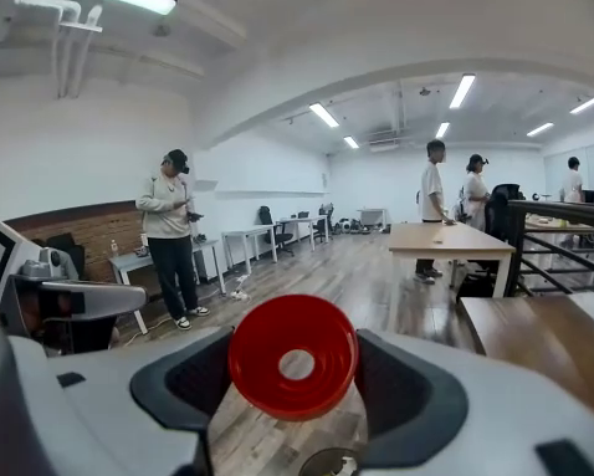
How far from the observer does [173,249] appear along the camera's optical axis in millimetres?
1605

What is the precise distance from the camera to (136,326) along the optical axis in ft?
5.034

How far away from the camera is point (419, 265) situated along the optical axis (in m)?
2.245

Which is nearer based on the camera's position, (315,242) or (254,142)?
(254,142)

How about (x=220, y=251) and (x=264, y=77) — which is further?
(x=220, y=251)

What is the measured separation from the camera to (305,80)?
1476 mm

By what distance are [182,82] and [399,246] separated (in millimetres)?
3464

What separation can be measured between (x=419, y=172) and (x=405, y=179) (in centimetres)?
49.2

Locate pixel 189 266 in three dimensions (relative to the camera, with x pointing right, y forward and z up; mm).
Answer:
(-1103, 1745, -294)

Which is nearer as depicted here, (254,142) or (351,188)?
(254,142)

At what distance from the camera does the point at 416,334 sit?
4.026 feet

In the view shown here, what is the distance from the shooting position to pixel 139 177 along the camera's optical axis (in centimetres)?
190.8

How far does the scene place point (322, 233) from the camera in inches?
209.30

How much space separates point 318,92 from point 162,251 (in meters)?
2.105

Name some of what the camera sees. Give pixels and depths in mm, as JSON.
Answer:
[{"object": "person", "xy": [174, 239], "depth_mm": 1601}]

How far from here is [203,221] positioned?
8.921 feet

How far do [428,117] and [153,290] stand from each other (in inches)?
293.15

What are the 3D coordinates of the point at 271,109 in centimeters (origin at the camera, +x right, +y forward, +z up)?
(-26.9, 177.1, 137.8)
